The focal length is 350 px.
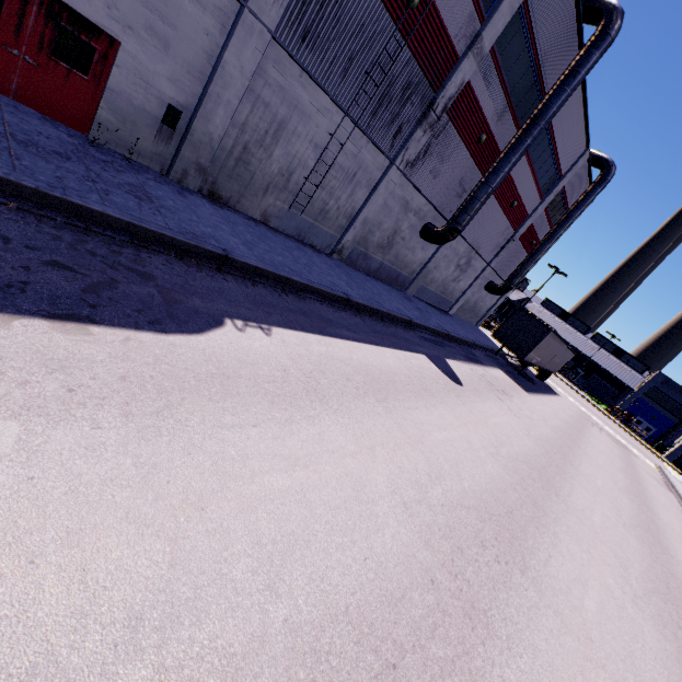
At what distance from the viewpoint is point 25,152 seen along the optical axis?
629 centimetres

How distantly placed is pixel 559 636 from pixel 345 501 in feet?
12.2

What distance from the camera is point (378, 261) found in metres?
19.7

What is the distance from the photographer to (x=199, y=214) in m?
9.65

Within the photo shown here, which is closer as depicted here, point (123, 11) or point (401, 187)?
point (123, 11)

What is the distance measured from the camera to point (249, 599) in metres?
2.90

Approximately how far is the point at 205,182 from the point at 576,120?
2341 cm

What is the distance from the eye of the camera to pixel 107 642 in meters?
2.21

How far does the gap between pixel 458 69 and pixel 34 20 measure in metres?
13.7

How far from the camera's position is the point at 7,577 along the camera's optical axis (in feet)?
7.12

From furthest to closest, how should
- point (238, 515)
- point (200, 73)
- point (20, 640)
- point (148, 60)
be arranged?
point (200, 73), point (148, 60), point (238, 515), point (20, 640)

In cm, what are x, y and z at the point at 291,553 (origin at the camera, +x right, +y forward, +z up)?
(-49, 347, -210)

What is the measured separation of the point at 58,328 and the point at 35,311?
327 mm

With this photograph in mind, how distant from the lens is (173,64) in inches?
359

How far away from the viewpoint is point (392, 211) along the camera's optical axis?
17687 mm

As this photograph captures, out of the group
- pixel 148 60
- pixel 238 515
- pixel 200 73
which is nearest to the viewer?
pixel 238 515

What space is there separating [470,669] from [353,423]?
3.41 metres

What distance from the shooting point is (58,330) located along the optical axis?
12.9ft

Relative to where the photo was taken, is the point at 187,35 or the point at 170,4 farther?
the point at 187,35

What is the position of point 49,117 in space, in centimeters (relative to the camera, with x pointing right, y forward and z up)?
(-712, 855, 545)

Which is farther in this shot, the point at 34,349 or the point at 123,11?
the point at 123,11

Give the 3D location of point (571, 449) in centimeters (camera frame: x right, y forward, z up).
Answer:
(1068, 1623, -502)

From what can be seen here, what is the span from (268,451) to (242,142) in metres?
10.7
